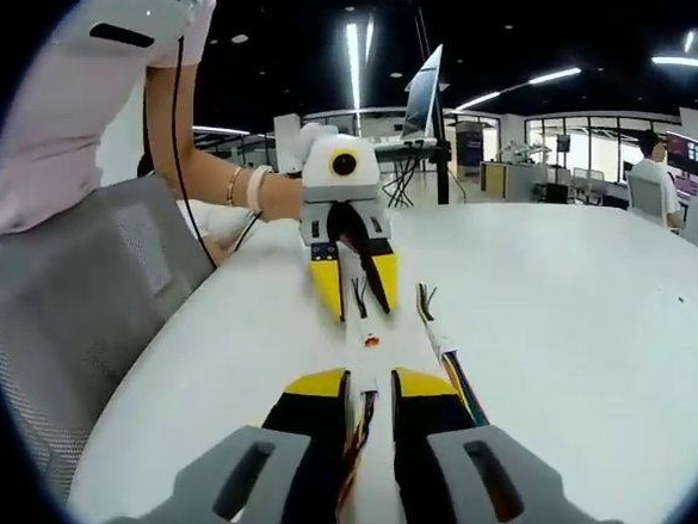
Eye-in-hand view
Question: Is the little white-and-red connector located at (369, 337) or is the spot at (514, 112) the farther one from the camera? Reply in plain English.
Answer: The spot at (514, 112).

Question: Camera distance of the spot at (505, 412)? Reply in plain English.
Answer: About 9.7 centimetres from the camera.

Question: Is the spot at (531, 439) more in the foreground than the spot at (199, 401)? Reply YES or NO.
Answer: YES.

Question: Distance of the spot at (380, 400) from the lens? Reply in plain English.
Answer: About 12.3 centimetres.

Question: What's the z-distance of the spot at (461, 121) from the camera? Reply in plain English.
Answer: Its depth is about 477.1 centimetres.

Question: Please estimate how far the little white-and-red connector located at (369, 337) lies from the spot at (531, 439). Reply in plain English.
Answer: They're about 12.8 centimetres apart.

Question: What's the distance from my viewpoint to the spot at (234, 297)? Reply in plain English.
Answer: Close to 24.7 centimetres.

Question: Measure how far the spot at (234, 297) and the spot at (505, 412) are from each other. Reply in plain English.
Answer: I'd say 25.6 centimetres.

